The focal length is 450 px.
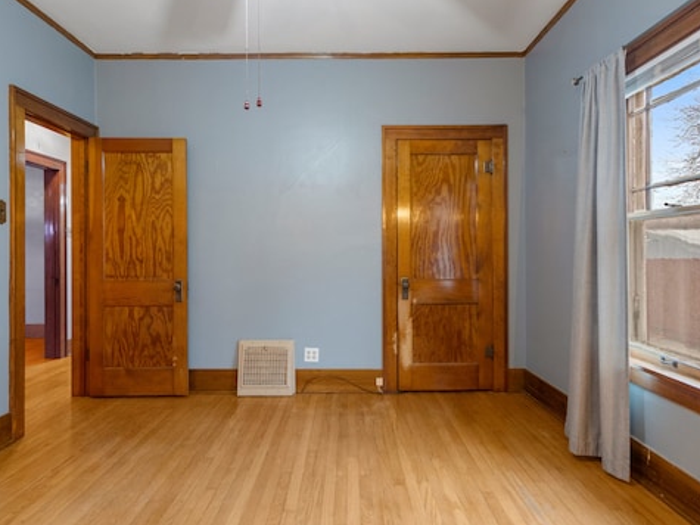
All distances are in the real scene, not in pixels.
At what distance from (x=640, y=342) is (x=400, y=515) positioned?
5.23 feet

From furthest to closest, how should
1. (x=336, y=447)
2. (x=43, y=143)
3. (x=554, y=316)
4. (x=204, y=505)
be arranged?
(x=43, y=143) > (x=554, y=316) > (x=336, y=447) > (x=204, y=505)

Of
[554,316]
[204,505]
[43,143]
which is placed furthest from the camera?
[43,143]

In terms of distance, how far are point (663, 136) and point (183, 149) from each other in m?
3.15

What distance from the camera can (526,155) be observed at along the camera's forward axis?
3675mm

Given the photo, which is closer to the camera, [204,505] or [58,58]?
[204,505]

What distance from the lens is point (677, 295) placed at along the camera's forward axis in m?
2.19

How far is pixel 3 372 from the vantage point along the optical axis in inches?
103

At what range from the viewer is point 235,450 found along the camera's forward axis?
2572 millimetres

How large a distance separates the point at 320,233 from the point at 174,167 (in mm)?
1248

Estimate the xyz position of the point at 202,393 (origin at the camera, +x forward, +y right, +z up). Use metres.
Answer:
(3.64, -1.20, -1.06)

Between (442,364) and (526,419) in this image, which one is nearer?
(526,419)

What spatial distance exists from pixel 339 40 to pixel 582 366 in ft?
9.22

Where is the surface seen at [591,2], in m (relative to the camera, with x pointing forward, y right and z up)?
(2.70, 1.42, 1.53)

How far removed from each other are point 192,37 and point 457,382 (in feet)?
11.0

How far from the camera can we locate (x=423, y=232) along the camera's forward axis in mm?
3671

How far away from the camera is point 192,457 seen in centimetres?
247

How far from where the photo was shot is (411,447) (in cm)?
261

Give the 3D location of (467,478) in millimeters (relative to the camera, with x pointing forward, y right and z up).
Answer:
(2226, 590, -1082)

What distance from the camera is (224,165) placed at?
12.1ft

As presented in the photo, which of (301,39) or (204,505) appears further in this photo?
(301,39)

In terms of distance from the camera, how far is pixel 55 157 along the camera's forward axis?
4787mm

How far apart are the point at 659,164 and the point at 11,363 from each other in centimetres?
377
